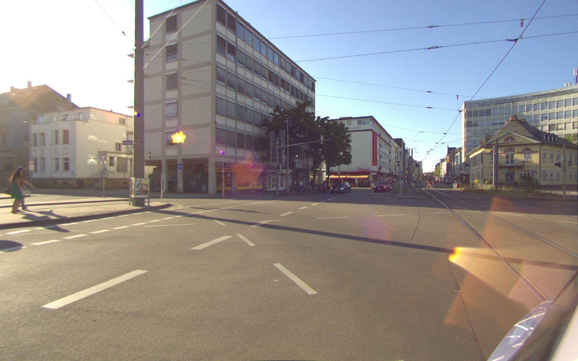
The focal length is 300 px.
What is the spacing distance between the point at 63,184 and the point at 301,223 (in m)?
43.6

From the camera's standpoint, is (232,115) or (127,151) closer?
(232,115)

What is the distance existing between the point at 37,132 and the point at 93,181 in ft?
37.7

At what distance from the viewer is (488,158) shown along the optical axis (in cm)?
6553

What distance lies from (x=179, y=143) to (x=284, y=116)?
12677mm

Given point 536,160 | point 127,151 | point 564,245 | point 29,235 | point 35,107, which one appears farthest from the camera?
point 536,160

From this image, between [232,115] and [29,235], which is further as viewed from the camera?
[232,115]

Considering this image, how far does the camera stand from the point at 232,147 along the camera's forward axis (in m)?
33.0

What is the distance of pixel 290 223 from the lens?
31.9ft

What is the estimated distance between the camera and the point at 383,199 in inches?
868

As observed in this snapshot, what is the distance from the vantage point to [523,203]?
1816 cm

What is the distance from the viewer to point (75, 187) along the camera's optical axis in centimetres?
4096

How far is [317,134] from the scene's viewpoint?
36.7 meters

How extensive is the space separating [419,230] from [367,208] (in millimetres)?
6685

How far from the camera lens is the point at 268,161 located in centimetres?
4043

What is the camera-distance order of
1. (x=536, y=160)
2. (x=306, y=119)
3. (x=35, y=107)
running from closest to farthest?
(x=306, y=119) → (x=35, y=107) → (x=536, y=160)

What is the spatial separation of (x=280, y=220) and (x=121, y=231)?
481 centimetres

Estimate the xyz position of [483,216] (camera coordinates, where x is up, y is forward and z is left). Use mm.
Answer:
(-1543, 12020, -7977)

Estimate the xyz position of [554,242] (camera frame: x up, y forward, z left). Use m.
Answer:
(-1.50, 7.15, -6.45)

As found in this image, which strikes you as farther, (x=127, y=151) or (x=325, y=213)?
(x=127, y=151)

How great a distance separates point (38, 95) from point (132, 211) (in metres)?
60.2

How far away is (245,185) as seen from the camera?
36.6 metres

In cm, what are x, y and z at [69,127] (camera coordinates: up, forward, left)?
(670, 4161, 2995)
